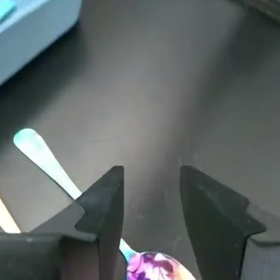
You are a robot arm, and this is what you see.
Robot, how far forward along the gripper's axis is the teal handle located at x=41, y=153 from your fingertips? Roughly is fine. Write numbers in words.
twelve centimetres
Q: lateral offset of the teal handle located at x=41, y=153 from the end effector's fingertips. Roughly is fine. Write numbers in words.
left: eight centimetres
